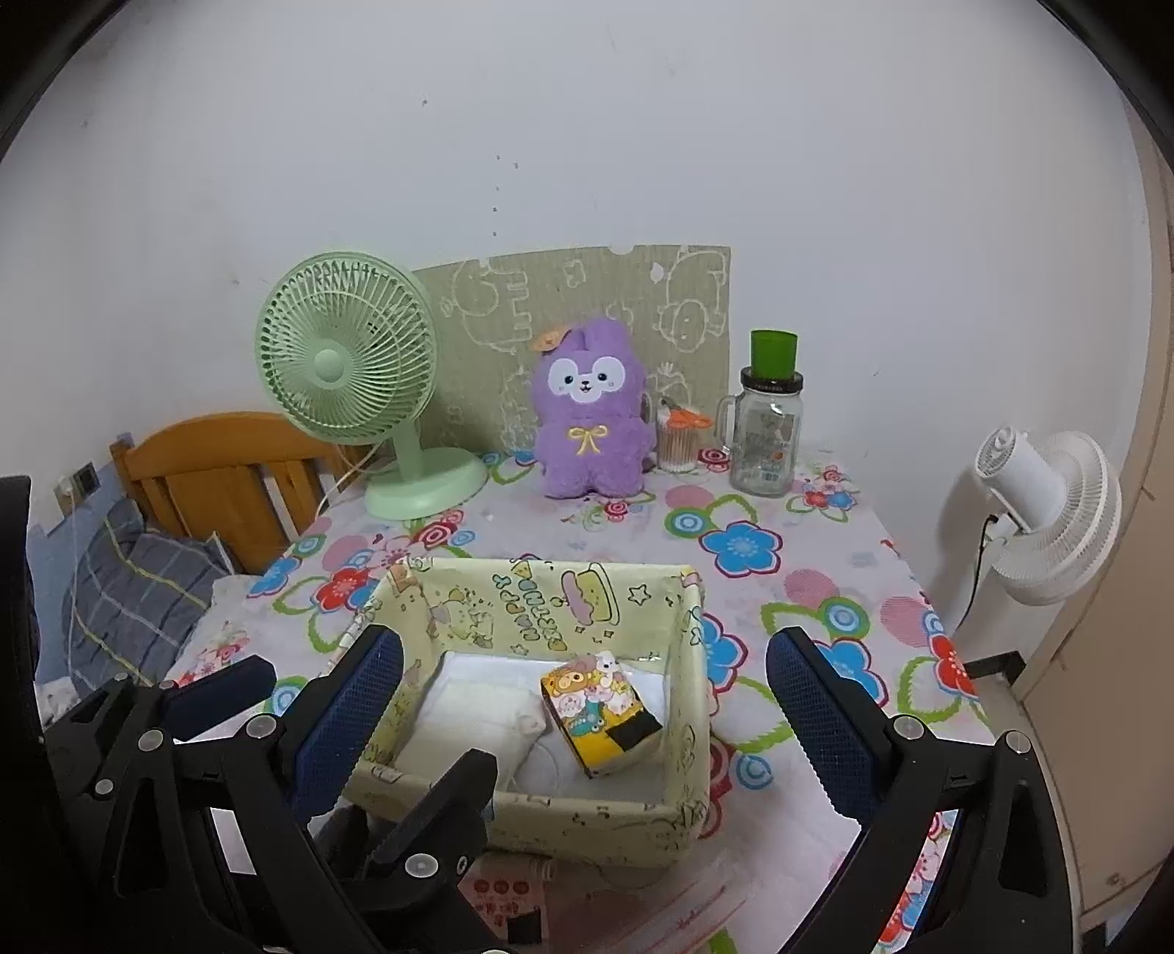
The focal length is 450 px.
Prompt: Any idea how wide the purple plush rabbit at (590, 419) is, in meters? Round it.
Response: Approx. 0.13 meters

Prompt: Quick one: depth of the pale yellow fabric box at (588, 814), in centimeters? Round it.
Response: Approx. 14 centimeters

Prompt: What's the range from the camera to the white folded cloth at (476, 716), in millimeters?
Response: Approx. 251 millimeters

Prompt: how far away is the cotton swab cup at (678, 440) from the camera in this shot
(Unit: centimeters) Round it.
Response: Approx. 55 centimeters

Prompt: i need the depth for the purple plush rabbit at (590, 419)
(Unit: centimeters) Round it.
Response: Approx. 50 centimeters

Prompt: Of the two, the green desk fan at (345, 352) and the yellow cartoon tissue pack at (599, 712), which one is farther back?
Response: The green desk fan

